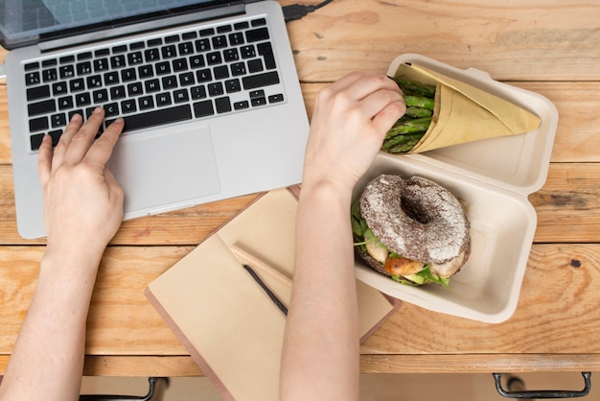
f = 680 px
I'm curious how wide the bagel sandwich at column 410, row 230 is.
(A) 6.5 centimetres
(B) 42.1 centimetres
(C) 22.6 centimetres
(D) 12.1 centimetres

D

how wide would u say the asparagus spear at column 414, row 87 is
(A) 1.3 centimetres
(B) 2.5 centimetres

A

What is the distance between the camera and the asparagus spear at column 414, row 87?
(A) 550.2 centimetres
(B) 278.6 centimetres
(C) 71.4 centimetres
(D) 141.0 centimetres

C

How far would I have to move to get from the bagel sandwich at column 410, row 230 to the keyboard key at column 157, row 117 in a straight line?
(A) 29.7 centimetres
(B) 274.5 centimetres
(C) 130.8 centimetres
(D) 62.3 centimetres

A

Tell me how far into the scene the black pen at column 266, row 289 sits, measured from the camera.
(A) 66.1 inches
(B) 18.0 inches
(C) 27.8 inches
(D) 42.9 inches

C

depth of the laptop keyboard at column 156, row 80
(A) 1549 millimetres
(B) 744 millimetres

B

